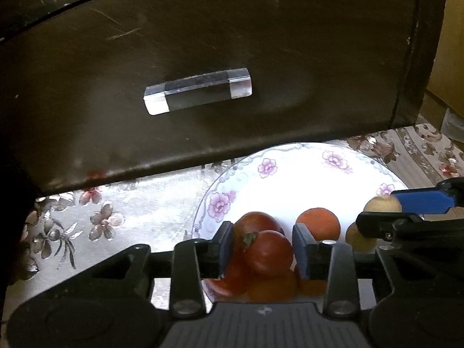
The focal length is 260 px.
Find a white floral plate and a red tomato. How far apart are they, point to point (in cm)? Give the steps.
White floral plate: pixel (284, 181), depth ≈ 24.8 cm
Red tomato: pixel (268, 254), depth ≈ 14.9 cm
Gap across the image ≈ 4.2 cm
Depth gap = 24.8 - 14.9 = 9.9 cm
Straight-line distance = sqrt(gap across the image^2 + depth gap^2) = sqrt(4.2^2 + 9.9^2) = 10.8 cm
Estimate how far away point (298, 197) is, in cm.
23.9
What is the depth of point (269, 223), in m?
0.18
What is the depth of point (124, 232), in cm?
22.3
